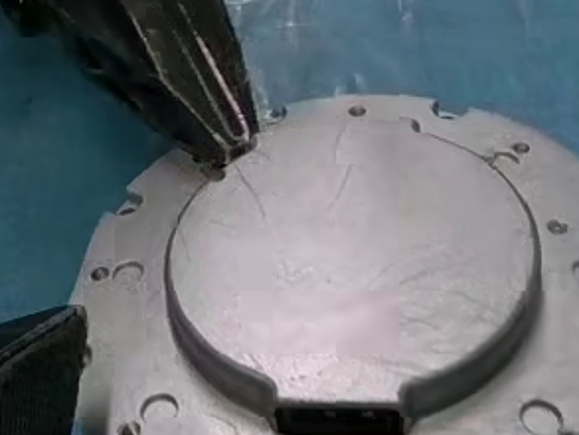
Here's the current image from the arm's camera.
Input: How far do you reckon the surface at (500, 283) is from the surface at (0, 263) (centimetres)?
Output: Estimated: 12.4 centimeters.
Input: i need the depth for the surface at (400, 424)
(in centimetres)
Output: 9.3 centimeters.
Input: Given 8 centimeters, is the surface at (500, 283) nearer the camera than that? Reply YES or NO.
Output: NO.
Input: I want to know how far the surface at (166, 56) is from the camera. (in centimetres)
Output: I'd estimate 13.8 centimeters.
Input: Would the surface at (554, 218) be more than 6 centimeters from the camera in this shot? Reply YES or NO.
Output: YES.
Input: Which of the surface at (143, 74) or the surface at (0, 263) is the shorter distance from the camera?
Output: The surface at (143, 74), it seems.
